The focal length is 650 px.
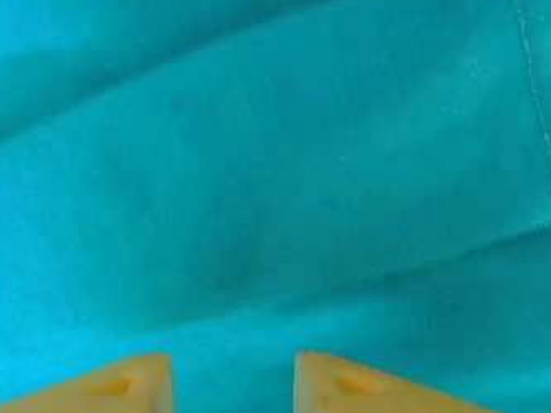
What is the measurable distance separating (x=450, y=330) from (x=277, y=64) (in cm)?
5.1

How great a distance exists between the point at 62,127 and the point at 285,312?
0.161 feet

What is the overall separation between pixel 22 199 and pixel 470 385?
80mm

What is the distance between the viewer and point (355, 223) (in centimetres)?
10.2

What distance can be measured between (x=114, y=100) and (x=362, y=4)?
42mm

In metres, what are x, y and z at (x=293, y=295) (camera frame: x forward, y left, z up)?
(0.109, -0.003, -0.014)

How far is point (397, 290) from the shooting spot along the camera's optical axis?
10.9 centimetres

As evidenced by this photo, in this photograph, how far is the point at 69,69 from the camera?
10.9 cm

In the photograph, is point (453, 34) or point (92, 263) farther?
point (92, 263)

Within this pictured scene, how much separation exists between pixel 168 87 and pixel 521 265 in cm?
6.2

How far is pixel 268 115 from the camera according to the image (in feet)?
0.326

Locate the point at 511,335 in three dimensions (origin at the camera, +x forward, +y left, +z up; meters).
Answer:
(0.106, -0.037, -0.020)

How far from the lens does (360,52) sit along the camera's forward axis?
93 millimetres

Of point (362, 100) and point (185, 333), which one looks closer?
point (362, 100)

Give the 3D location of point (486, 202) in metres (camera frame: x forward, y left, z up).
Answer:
(0.097, -0.031, 0.001)

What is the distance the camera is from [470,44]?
0.291 feet

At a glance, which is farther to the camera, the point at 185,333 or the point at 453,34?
the point at 185,333

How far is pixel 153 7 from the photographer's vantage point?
10.3 cm

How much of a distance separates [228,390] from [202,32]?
0.065 m

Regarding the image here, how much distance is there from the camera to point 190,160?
0.103 m

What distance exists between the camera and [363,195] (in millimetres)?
100
